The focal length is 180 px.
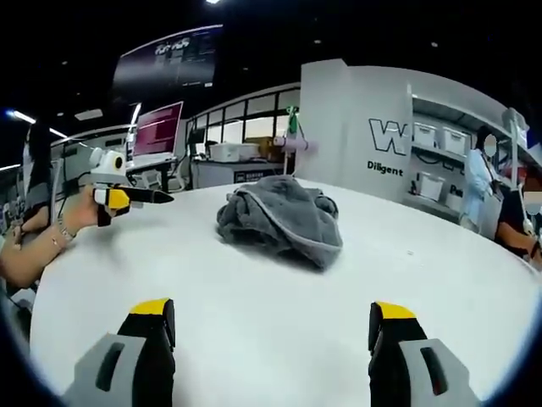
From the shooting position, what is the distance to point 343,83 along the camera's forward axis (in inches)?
77.67

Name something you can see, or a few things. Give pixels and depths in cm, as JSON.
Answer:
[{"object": "towel", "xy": [284, 219], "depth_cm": 26.6}, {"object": "monitor", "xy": [156, 130], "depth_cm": 61.3}]

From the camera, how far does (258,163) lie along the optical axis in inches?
91.51

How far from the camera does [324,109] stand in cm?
225.4

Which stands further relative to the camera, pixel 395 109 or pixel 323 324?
pixel 395 109

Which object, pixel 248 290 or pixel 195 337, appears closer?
pixel 195 337

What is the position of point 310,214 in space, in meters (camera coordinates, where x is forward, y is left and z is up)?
(0.283, -0.060, 0.004)

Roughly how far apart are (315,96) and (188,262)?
2.902 meters

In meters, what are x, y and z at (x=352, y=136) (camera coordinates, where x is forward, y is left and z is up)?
(2.192, -1.147, 1.166)

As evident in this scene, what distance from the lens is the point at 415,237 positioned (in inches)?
14.36

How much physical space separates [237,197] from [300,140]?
2.223 m

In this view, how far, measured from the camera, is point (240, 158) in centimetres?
232.5

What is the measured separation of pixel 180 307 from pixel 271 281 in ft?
0.372

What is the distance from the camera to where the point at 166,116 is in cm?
58.8

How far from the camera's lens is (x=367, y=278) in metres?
0.220

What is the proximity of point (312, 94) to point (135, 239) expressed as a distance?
2925 mm

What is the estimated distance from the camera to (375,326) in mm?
73

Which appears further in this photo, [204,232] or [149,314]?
[204,232]
